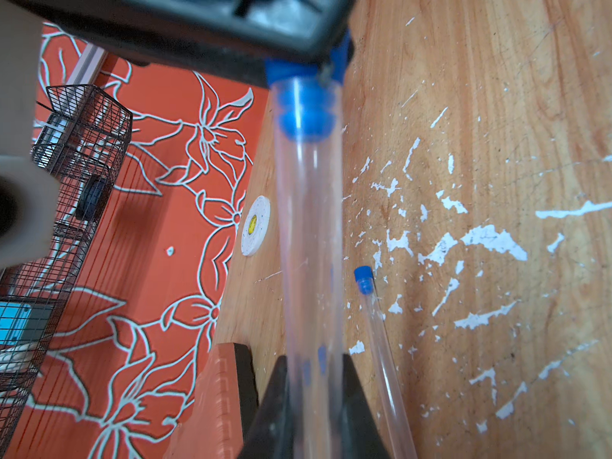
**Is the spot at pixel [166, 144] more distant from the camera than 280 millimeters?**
Yep

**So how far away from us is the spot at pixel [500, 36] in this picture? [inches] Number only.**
7.1

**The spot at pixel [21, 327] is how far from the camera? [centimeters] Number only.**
38.5

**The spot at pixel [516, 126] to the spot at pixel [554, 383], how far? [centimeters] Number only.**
13.8

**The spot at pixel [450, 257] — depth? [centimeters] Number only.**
17.3

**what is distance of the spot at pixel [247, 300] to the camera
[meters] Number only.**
0.489

